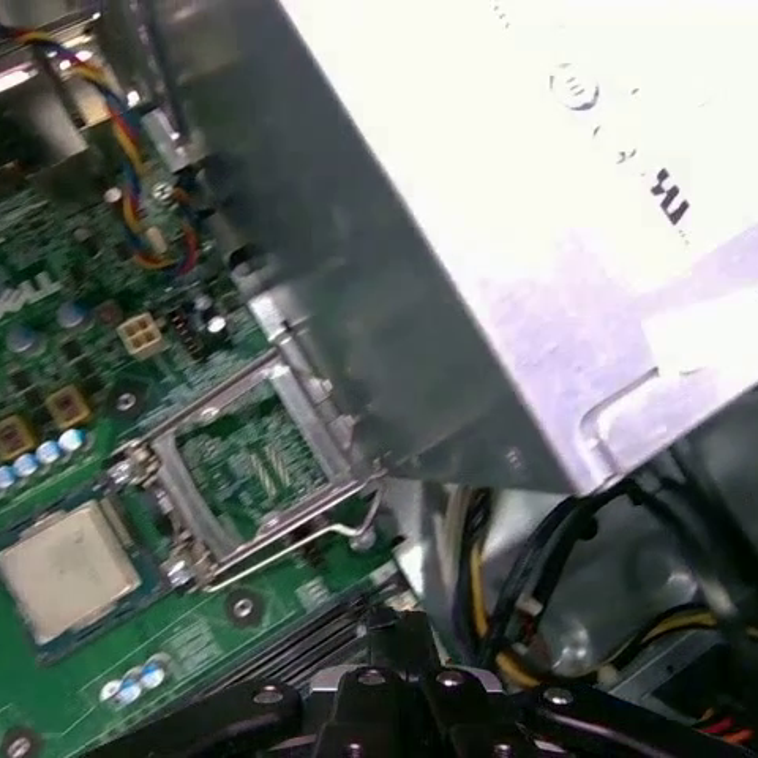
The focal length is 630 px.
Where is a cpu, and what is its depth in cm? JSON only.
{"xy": [71, 566], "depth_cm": 18.5}
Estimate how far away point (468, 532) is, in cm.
19.2
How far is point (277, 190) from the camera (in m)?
0.123
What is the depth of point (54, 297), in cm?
20.0
